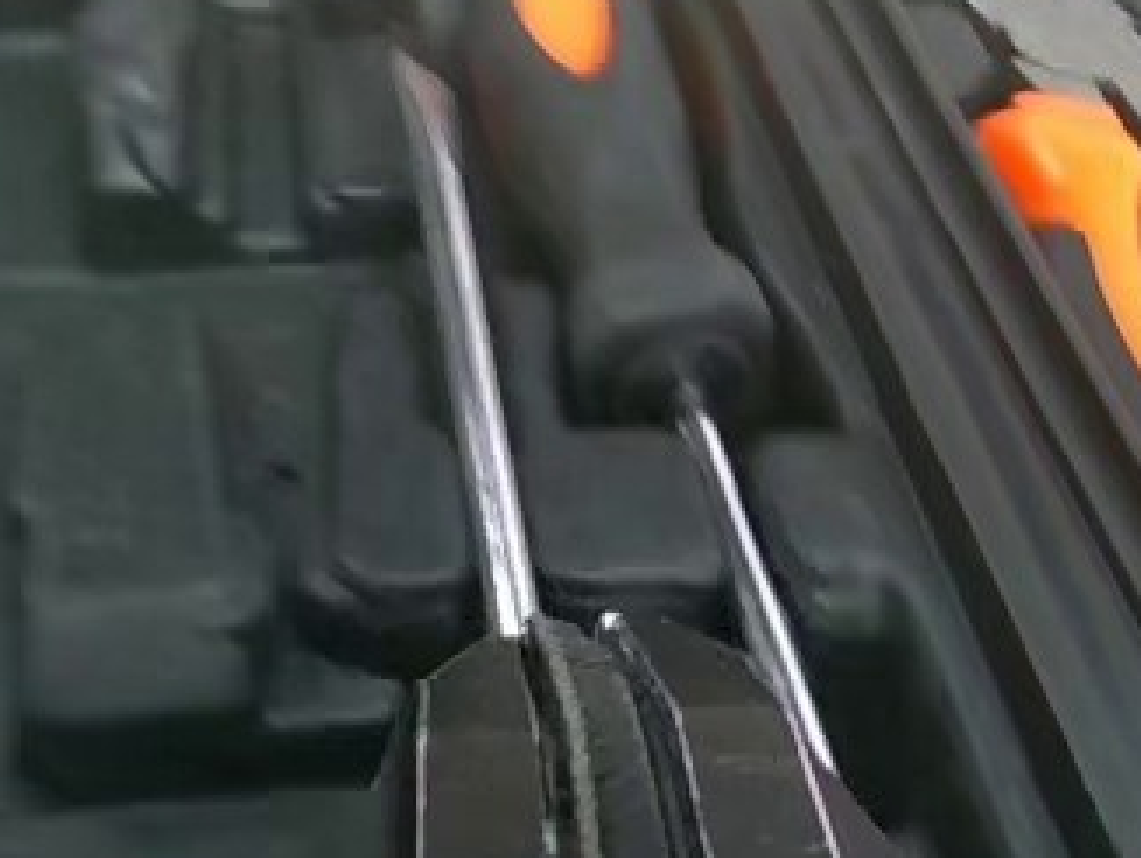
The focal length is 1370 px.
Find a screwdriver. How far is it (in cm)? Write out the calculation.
Location: (670, 327)
Endpoints: (571, 380), (769, 311)
Size in the image = √((769 - 571)² + (380 - 311)²) = 210 px
Physical size ≈ 2.2 cm
Distance from the camera = focal length × physical size / size in the image = 1370 × 2.2 / 210 = 14.4 cm
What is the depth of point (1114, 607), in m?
0.119
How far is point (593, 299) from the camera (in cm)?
14.5
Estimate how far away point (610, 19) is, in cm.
17.7
